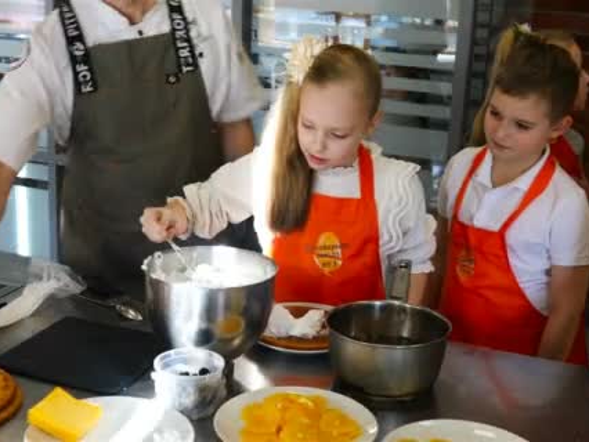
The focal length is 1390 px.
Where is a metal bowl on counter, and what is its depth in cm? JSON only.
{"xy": [210, 301], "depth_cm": 220.3}
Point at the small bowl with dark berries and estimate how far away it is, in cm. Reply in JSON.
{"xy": [190, 380], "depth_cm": 215.1}
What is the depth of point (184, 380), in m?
2.153
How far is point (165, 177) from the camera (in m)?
3.110
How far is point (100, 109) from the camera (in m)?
3.010
